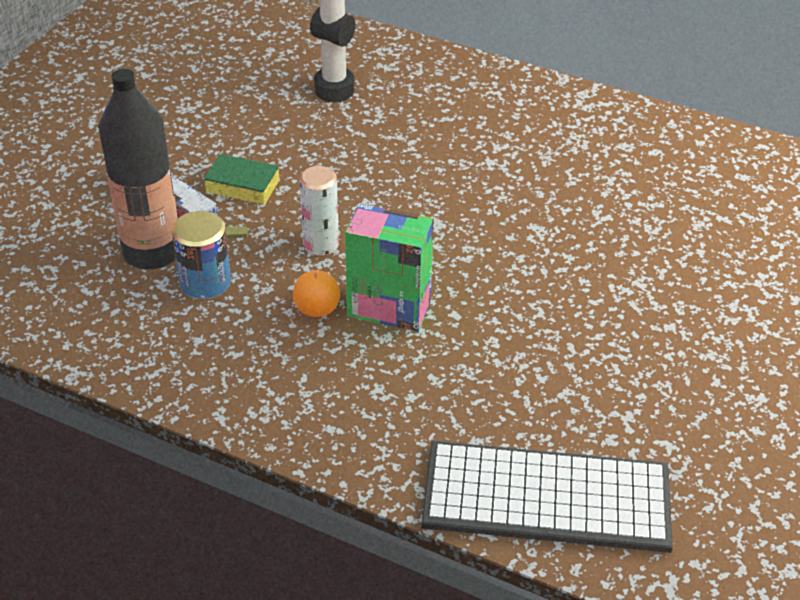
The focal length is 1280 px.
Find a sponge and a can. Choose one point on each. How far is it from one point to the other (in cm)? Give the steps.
Sponge: at (242, 179), depth ≈ 197.7 cm
Can: at (201, 254), depth ≈ 176.5 cm
Offset across the image ≈ 12.7 cm
Depth offset = 197.7 - 176.5 = 21.2 cm
Distance = sqrt(offset across the image^2 + depth offset^2) = sqrt(12.7^2 + 21.2^2) = 24.7 cm
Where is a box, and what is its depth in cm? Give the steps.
Pixel: (389, 266)
Opposite edges: (346, 265), (431, 269)
Apparent size = sqrt((431 - 346)^2 + (269 - 265)^2) = 85 px
Physical size ≈ 11.6 cm
Distance = focal length * physical size / apparent size = 1280 * 11.6 / 85 = 174.7 cm
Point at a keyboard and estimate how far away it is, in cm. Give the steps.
Pixel: (548, 496)
Opposite edges: (426, 484), (670, 507)
Apparent size = sqrt((670 - 426)^2 + (507 - 484)^2) = 245 px
Physical size ≈ 30.0 cm
Distance = focal length * physical size / apparent size = 1280 * 30.0 / 245 = 156.7 cm
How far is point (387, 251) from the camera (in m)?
1.699
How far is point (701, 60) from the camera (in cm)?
379.8
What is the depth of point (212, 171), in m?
1.990
